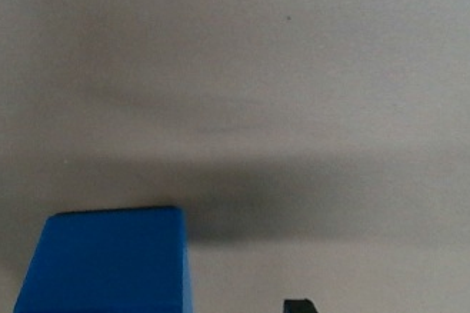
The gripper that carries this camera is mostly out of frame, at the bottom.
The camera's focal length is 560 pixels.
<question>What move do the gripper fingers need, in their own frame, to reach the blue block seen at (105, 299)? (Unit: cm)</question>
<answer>Left by 0.5 centimeters; up by 0.5 centimeters; back by 0.3 centimeters.</answer>
